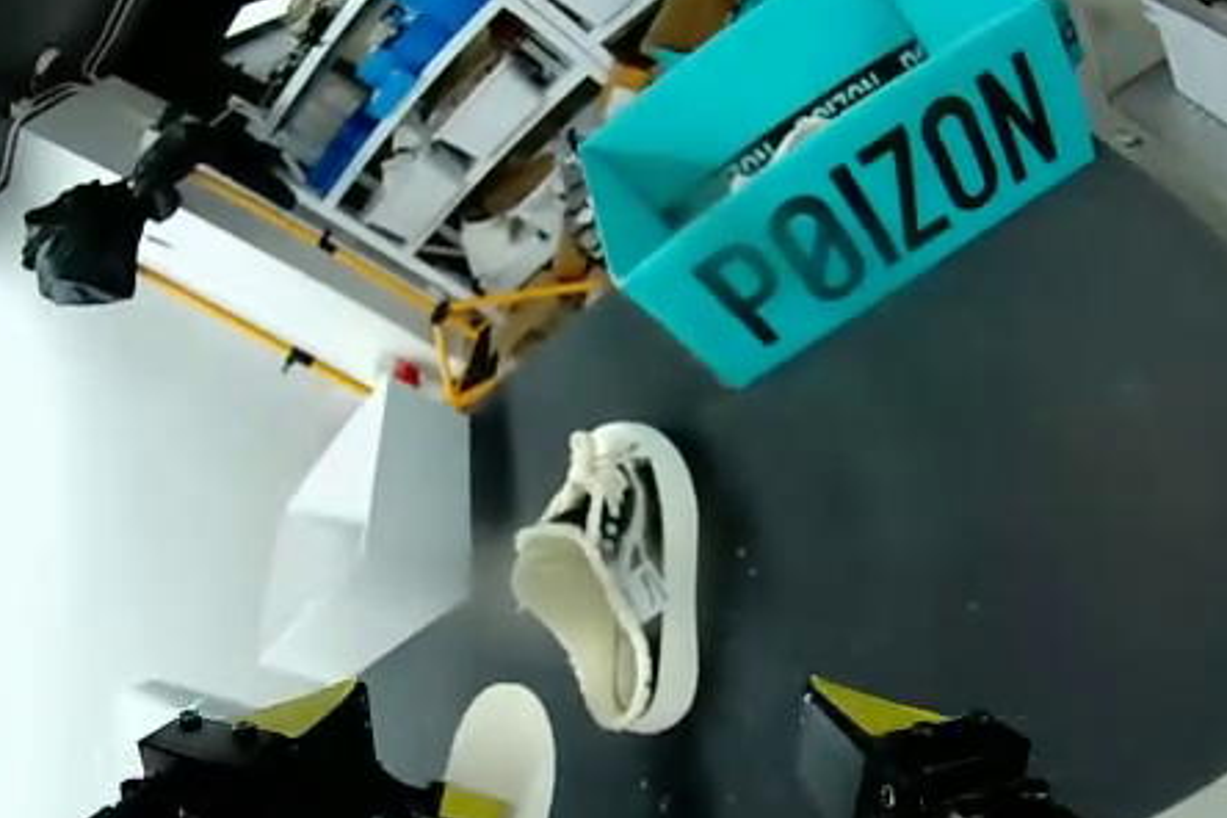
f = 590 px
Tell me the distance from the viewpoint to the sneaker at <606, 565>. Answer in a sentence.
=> The distance from the camera to the sneaker at <606, 565> is 0.382 meters.
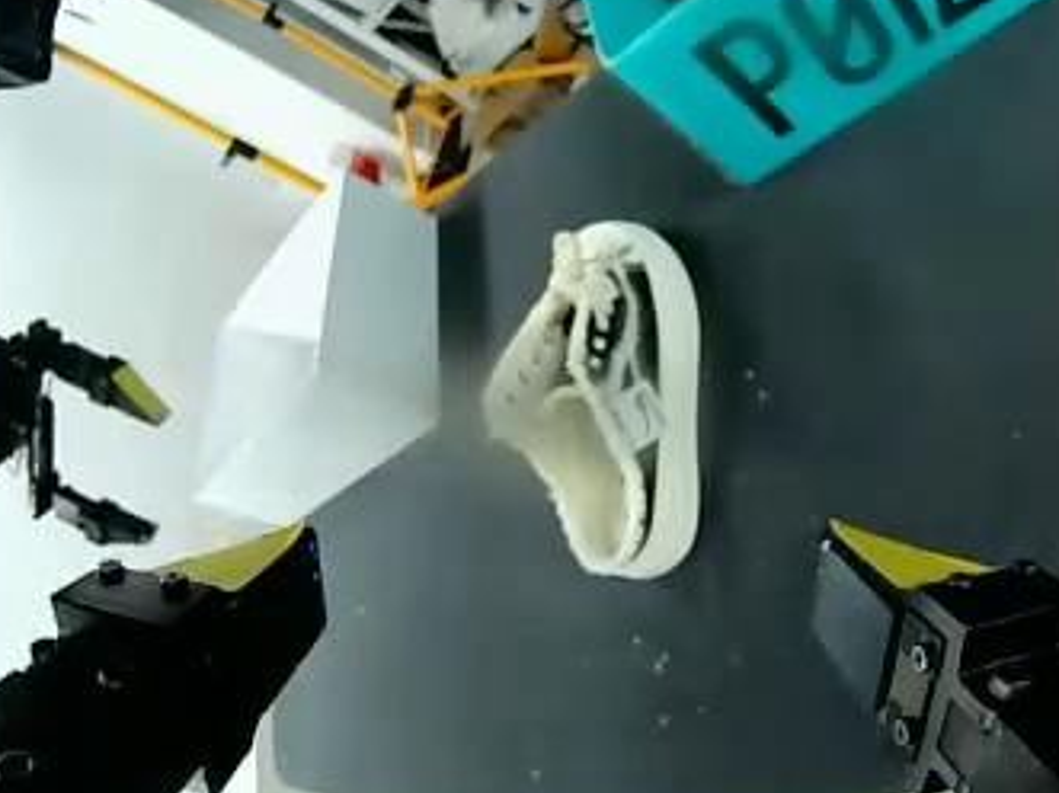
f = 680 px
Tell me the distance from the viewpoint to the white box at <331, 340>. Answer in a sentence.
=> The distance from the camera to the white box at <331, 340> is 0.607 meters.
